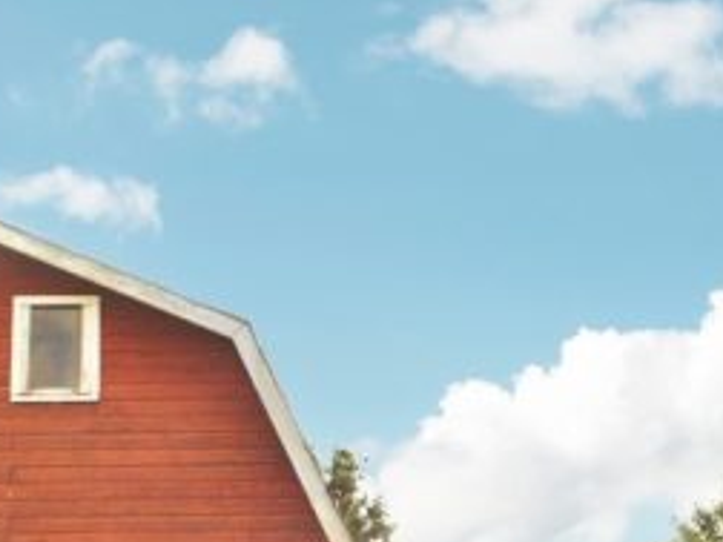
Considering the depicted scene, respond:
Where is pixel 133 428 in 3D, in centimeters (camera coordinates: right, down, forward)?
(-241, 168, 2759)

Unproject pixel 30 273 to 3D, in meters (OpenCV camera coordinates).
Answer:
(-3.55, 0.03, 28.09)

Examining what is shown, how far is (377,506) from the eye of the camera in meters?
54.1

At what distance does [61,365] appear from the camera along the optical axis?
27924mm

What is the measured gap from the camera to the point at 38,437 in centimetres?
2771

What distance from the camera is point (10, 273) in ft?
92.2

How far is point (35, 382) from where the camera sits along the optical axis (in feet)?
91.6

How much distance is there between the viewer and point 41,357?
28003 mm

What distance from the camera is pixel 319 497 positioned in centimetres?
2693

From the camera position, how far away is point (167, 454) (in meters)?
27.5

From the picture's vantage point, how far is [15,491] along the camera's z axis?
90.7 feet
